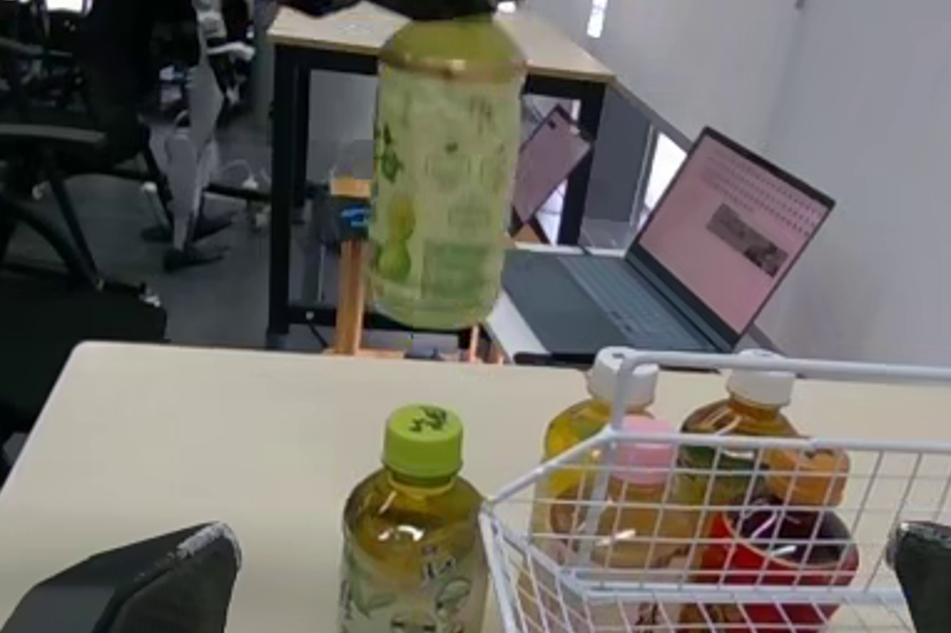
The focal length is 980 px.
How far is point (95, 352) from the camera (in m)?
0.694
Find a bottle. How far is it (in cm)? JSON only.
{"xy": [412, 596], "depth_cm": 37.1}
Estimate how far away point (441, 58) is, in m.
0.355
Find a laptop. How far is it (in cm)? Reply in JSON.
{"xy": [733, 223], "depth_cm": 119.0}
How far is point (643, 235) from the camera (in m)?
1.324
